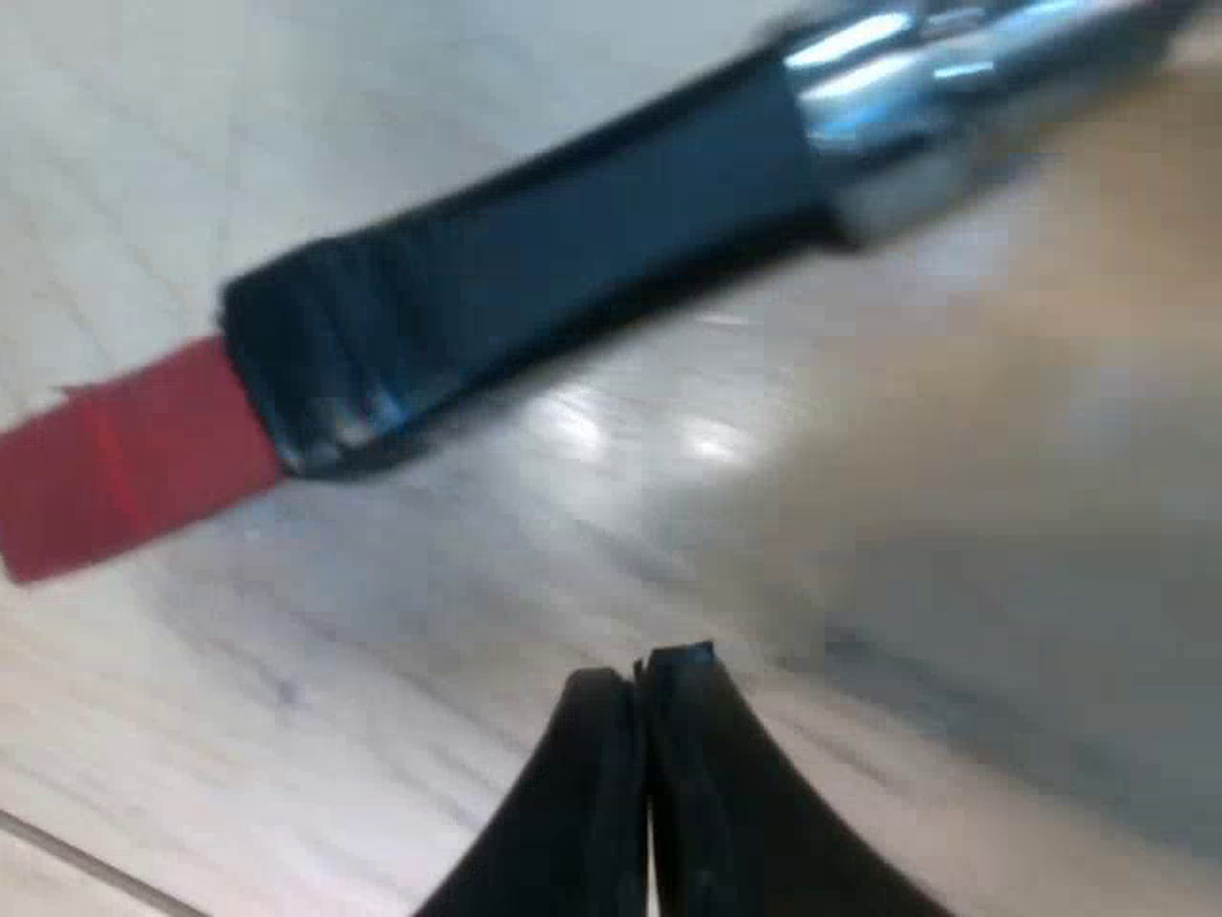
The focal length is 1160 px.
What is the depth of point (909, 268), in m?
0.134
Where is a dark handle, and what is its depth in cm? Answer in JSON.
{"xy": [371, 325], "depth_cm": 12.9}
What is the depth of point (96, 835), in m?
0.199
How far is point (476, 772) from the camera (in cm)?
17.1
